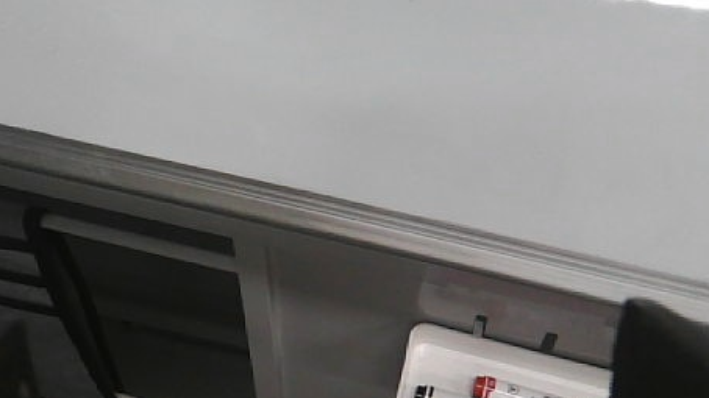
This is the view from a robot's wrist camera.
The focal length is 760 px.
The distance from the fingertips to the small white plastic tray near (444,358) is 14.0 inches.
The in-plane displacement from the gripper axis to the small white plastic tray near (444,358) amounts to 2.8 inches right and 7.9 inches down.
